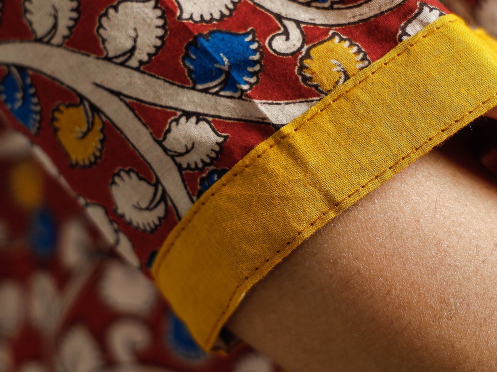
Is the yellow cuff at (x=326, y=167)'s width bigger than 5.1 cm?
nope
